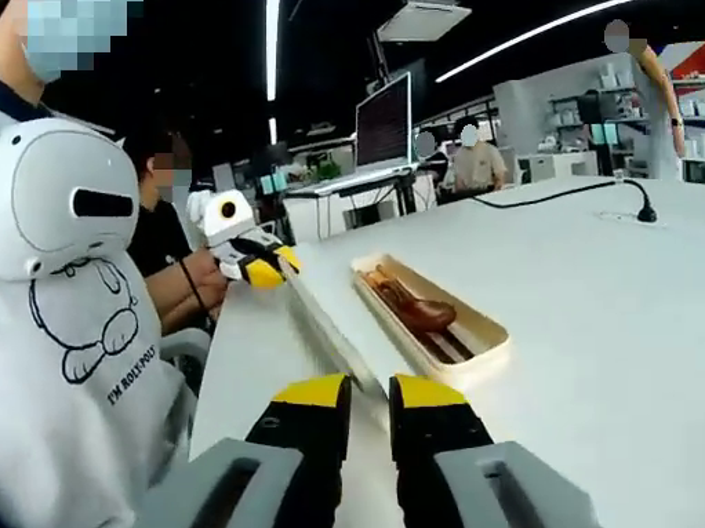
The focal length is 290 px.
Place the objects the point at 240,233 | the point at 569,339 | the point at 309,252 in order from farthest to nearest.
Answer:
the point at 309,252
the point at 240,233
the point at 569,339

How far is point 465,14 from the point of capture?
6.784ft

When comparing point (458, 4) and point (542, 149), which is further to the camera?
point (542, 149)

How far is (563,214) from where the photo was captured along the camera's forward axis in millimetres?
414

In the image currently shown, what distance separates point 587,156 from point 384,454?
4.032 meters

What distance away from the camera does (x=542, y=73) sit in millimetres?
3531

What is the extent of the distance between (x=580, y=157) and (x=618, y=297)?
3.703 metres

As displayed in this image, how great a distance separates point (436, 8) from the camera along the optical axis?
1982mm

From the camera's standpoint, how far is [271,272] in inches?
12.62

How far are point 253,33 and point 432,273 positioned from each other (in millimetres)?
3548

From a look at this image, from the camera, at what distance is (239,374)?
0.211 metres

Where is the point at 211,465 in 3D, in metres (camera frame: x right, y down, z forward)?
(-0.033, 0.047, 0.049)

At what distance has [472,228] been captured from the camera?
1.539 ft

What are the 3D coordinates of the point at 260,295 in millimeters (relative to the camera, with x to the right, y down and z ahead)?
(-127, 44, 386)

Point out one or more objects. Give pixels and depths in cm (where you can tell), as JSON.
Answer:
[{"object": "long tan cutlery case", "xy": [483, 327], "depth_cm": 16.9}, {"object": "white table", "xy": [651, 327]}, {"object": "long flat lid", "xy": [327, 324]}, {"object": "white printed shirt", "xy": [60, 301]}, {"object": "small stand", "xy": [642, 207]}, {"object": "monitor", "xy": [385, 122], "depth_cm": 72.1}]

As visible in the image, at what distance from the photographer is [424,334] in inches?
8.15

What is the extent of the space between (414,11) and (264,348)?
3.205 metres

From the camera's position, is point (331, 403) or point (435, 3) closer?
point (331, 403)
